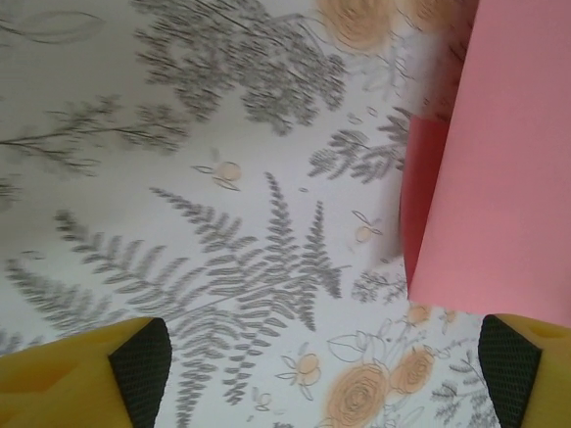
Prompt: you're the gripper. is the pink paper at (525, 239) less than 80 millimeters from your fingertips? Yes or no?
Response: No

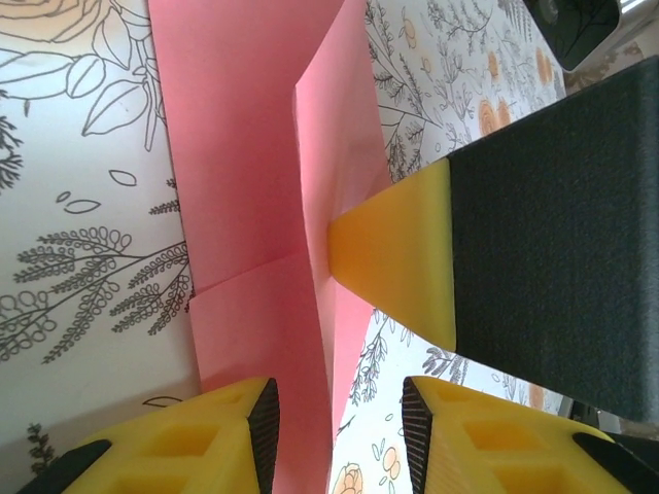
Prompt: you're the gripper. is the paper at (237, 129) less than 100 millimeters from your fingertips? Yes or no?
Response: Yes

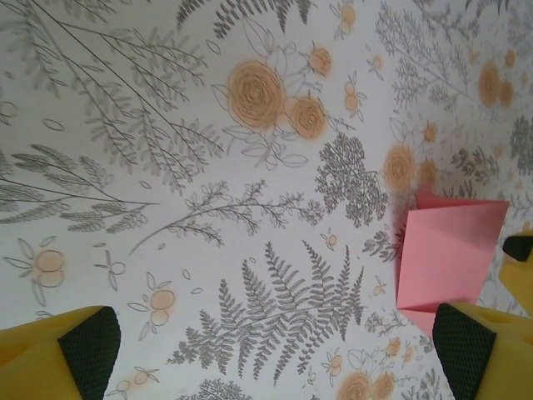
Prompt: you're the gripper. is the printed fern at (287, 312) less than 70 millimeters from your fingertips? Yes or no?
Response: No

